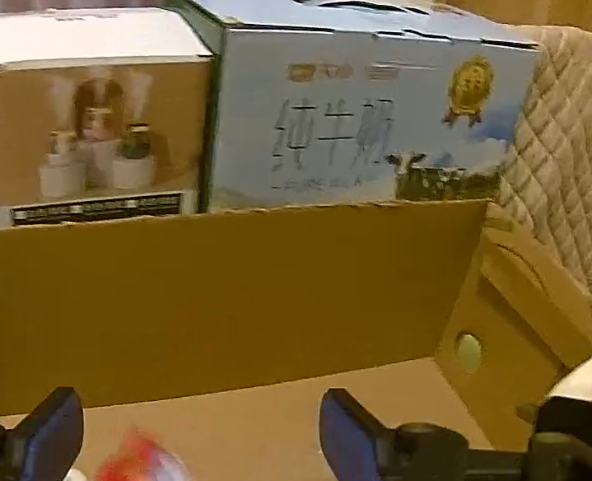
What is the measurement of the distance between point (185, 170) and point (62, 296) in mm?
127

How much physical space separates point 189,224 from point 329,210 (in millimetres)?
73

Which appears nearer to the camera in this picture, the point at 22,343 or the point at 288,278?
the point at 22,343

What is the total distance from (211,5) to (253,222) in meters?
0.157

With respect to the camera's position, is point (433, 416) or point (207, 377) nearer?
point (207, 377)

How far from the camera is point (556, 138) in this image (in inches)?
25.30

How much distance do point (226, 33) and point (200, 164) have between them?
0.087 meters

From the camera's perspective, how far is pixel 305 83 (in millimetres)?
372

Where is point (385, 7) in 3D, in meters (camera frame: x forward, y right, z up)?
(0.444, 0.072, 0.177)

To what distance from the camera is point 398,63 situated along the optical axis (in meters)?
0.397

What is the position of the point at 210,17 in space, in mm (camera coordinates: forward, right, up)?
(348, -48, 133)

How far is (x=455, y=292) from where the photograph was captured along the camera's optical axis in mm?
388

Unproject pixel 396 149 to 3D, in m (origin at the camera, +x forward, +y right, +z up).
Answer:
(0.437, 0.073, 0.065)

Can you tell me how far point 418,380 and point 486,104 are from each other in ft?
0.707

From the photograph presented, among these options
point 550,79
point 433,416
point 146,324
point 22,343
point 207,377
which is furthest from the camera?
point 550,79

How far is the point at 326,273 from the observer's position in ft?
1.100

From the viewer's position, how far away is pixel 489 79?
443 mm

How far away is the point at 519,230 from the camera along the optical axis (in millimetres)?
338

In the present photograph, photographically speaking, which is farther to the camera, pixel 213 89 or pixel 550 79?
pixel 550 79

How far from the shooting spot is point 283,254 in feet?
1.040

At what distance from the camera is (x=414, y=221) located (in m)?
0.340

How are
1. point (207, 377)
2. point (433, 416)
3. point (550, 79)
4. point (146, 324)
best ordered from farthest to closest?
point (550, 79) > point (433, 416) > point (207, 377) > point (146, 324)

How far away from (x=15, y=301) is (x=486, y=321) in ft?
0.888
